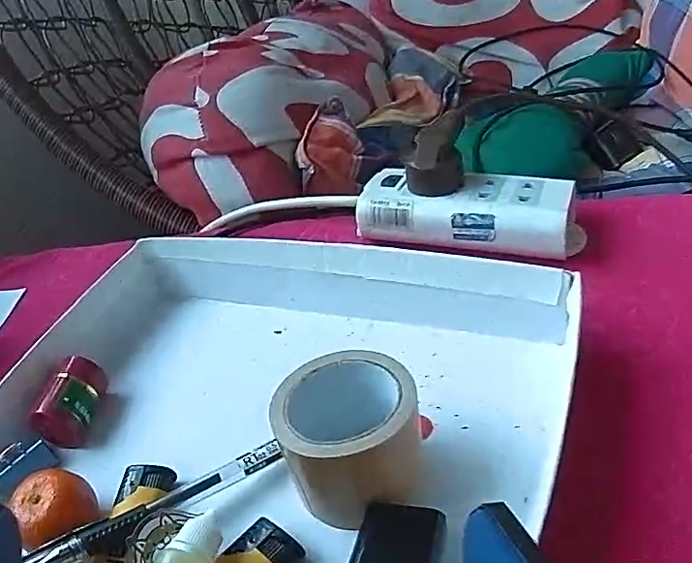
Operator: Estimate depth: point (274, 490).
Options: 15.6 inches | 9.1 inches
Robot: 9.1 inches
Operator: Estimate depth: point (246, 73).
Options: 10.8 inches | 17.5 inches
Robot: 17.5 inches
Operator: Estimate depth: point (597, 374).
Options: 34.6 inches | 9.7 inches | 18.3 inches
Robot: 9.7 inches
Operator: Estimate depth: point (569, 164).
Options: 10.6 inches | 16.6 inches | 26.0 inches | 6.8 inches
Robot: 16.6 inches
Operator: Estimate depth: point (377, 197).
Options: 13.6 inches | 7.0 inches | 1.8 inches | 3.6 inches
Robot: 13.6 inches
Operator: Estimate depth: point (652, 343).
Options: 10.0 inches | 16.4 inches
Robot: 10.0 inches
